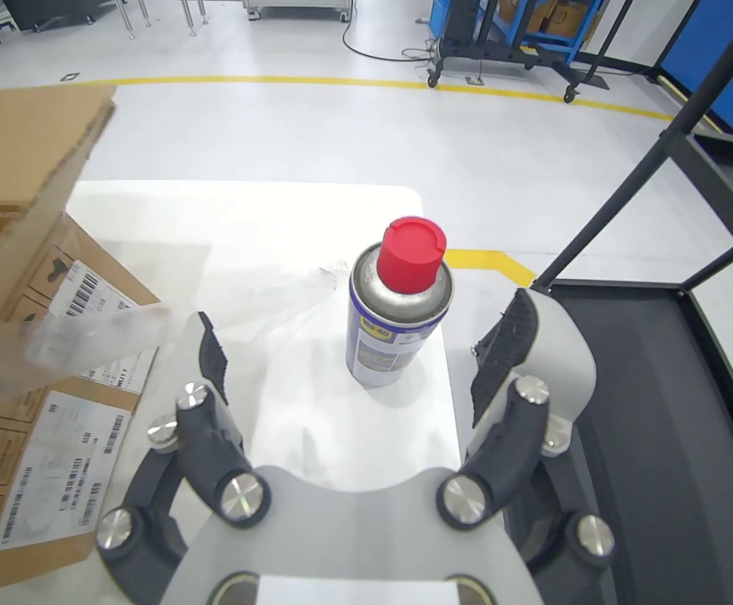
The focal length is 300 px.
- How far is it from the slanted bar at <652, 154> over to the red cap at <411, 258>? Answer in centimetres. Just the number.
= 44.8
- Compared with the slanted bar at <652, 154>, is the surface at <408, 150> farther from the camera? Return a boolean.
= true
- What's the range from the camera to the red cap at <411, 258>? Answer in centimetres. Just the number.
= 14.4
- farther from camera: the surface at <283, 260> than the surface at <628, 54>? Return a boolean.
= false
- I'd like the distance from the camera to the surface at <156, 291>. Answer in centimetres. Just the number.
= 33.3
